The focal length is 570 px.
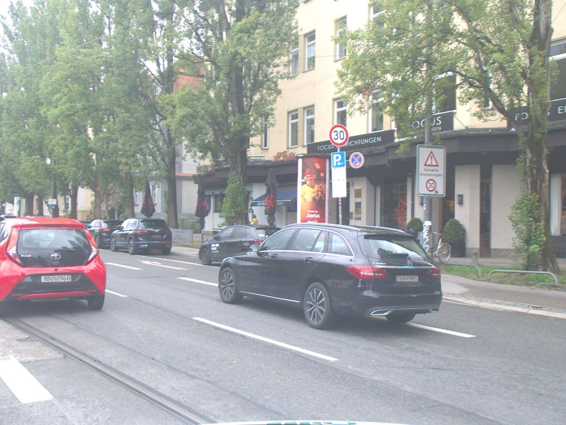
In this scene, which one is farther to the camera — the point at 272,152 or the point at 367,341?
the point at 272,152

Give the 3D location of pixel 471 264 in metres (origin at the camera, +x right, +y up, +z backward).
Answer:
(6.34, -1.65, -19.23)

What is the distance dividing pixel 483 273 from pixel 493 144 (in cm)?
648

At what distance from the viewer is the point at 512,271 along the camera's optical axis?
57.3ft

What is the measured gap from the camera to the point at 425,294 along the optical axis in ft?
24.4

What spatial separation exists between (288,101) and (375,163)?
10759mm

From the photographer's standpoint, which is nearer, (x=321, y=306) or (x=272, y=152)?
(x=321, y=306)

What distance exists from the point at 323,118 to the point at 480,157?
12514 mm

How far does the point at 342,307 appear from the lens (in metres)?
7.67

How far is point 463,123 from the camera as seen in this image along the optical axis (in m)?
23.3

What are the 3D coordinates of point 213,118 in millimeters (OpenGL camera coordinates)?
(-3318, 4276, -27245)

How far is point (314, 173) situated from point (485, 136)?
6.90m

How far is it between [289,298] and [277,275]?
1.32ft

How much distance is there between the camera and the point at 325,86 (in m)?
33.3

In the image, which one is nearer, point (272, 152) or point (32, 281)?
point (32, 281)

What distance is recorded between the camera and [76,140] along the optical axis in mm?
46901

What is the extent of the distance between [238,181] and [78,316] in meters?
20.5

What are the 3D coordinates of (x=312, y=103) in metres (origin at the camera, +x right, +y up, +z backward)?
(1.80, 6.21, -34.31)

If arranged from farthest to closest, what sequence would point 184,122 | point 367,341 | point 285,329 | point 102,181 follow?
point 102,181 > point 184,122 > point 285,329 > point 367,341

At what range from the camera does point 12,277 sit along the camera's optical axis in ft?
26.4

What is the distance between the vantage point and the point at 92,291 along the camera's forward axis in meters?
8.59

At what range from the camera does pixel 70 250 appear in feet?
27.9

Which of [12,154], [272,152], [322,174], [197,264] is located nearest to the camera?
[197,264]
